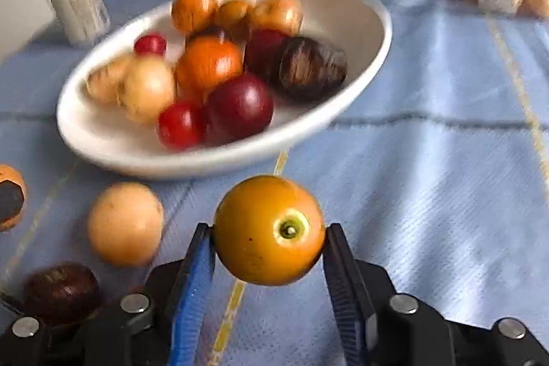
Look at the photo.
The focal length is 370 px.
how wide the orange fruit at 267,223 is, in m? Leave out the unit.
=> 0.035
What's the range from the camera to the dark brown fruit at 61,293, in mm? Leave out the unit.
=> 135
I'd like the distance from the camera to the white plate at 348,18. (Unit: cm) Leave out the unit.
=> 28.0
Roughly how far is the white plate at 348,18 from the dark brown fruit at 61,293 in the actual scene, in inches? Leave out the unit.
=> 10.7
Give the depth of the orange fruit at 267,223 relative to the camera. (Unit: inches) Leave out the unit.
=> 4.2
